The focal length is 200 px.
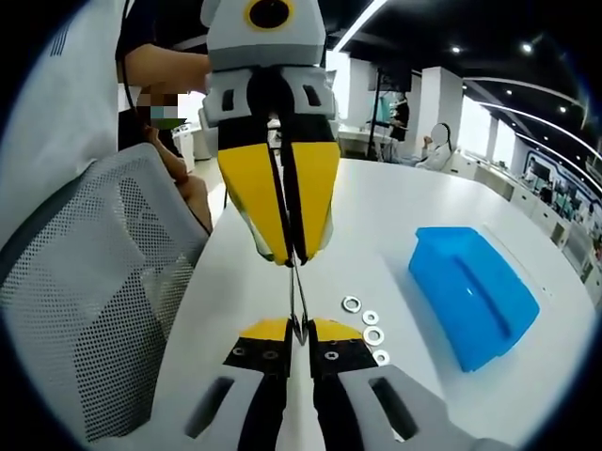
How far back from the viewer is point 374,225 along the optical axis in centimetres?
30.3

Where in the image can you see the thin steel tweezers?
(293, 296)

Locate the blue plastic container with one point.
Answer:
(475, 287)

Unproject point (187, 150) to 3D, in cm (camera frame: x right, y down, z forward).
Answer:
(-192.0, -132.7, 273.3)

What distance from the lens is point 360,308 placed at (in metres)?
0.172

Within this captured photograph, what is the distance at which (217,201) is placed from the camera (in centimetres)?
200.3

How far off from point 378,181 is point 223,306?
1.546ft

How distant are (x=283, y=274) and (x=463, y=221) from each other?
0.407 m

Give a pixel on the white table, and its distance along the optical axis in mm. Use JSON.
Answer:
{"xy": [376, 216], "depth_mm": 326}

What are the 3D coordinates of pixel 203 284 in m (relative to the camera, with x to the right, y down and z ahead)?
(-0.103, 0.057, 0.184)

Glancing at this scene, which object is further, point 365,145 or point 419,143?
point 419,143

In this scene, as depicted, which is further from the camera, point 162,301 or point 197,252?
point 197,252

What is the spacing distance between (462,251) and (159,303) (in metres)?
0.397

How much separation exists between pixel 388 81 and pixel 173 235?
80.26 inches

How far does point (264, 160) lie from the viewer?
0.234 feet

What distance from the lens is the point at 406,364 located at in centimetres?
11.9

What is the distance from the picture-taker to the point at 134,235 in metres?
0.164

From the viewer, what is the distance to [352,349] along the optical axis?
0.074 metres

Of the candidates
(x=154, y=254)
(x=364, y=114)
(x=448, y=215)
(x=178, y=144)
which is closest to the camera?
(x=154, y=254)

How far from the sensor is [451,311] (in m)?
0.137
